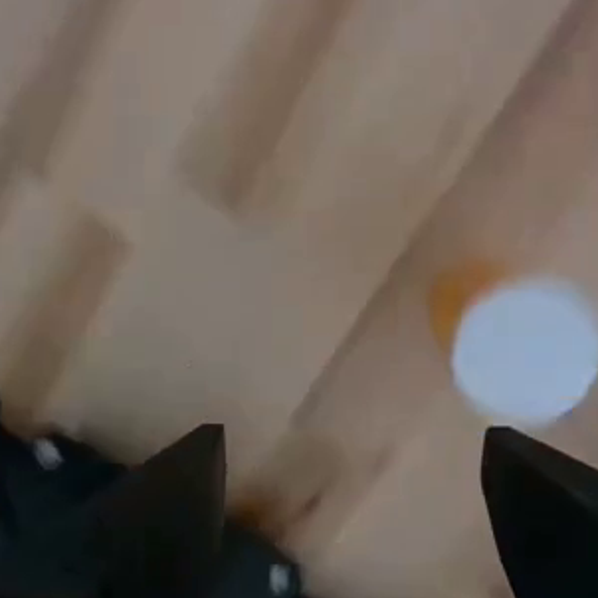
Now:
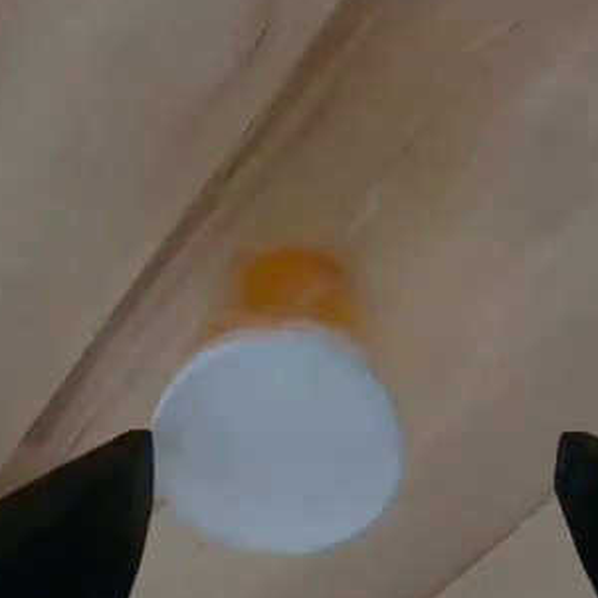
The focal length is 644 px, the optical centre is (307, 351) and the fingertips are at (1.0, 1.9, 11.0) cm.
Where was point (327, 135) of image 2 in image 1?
[498, 187]
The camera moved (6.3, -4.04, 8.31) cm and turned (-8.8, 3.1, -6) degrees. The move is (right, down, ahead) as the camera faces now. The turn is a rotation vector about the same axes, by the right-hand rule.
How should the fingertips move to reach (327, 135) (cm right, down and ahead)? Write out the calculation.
Same point in image 1: (498, 187)
Lens distortion: small
Corrected for the turn = (498, 187) rotated by (8.8, -3.1, 6) degrees = (491, 101)
Shift in x = 491 - 327 = 164 px
Pixels from centre = 491 - 307 = 184 px
Depth = (focal length * move right - pixels from centre * move ahead) / shift = (644 * 6.3 - 184 * 8.31) / 164 = (4057.2 - 1529.04) / 164 = 2528.16 / 164 = 15.4 cm
Right of the camera = (x - centre x) * depth / focal length = (327 - 307) * 15.4 / 644 = 0.5 cm
Down from the camera = (y - centre y) * depth / focal length = (135 - 351) * 15.4 / 644 = -5.2 cm
From the fingertips = (right, down, depth) - fingertips = (0.5, -5.2, 15.4) - (1.0, 1.9, 11.0) = (-0.5, -7.1, 4.4) cm
Between the fingers? no
